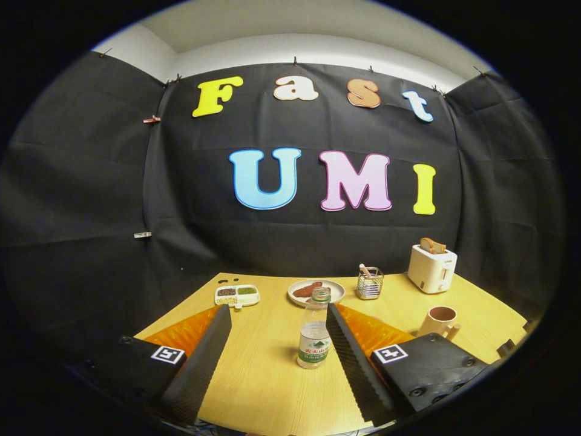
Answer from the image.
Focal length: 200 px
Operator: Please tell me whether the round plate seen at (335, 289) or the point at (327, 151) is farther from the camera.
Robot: the point at (327, 151)
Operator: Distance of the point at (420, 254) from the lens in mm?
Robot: ~629 millimeters
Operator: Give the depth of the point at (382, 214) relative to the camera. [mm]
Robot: ~862 millimeters
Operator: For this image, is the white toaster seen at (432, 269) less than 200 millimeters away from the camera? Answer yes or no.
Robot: no
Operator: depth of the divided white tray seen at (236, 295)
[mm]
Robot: ~608 millimeters
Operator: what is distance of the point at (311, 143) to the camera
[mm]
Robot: ~843 millimeters
